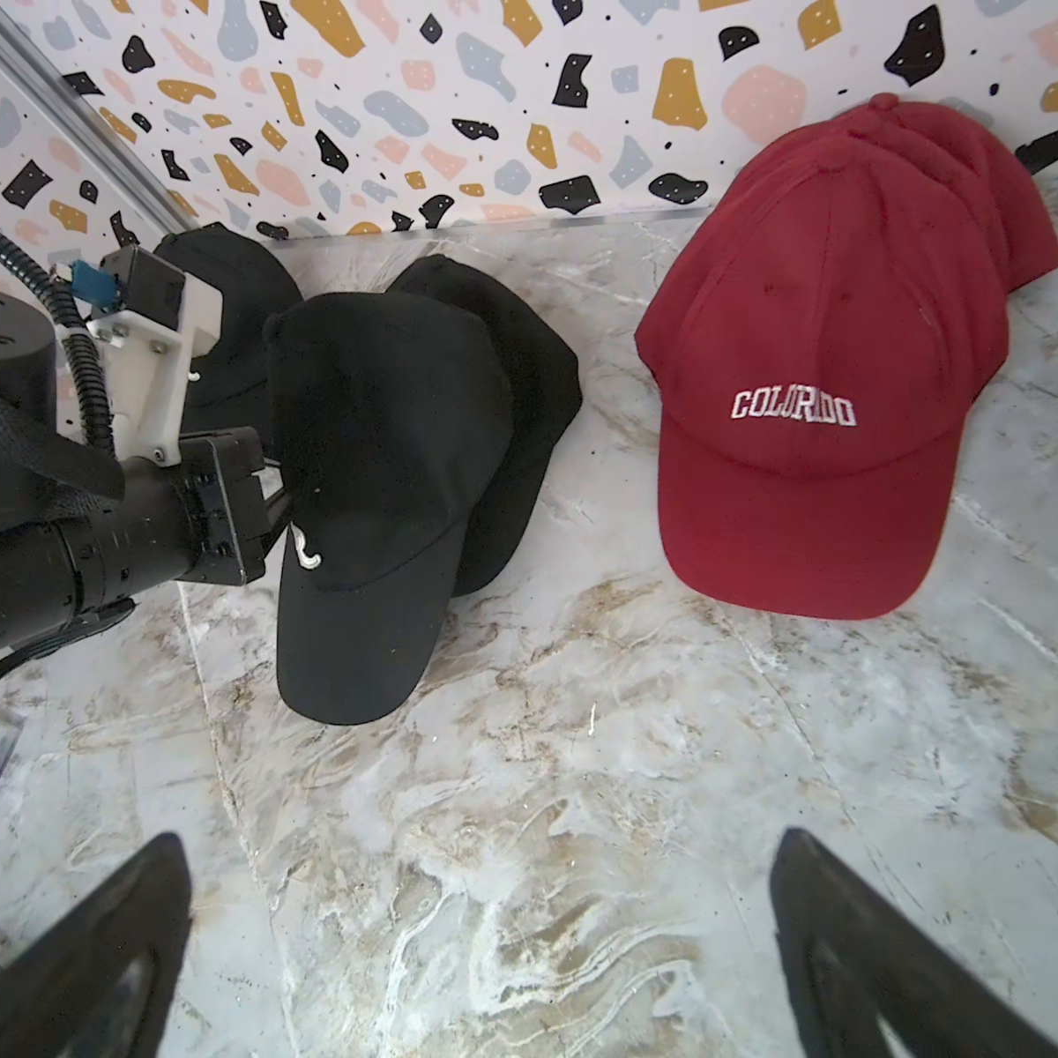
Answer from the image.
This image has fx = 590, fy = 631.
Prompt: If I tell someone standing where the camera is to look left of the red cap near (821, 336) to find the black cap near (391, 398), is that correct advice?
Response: yes

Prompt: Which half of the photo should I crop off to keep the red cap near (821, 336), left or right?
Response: left

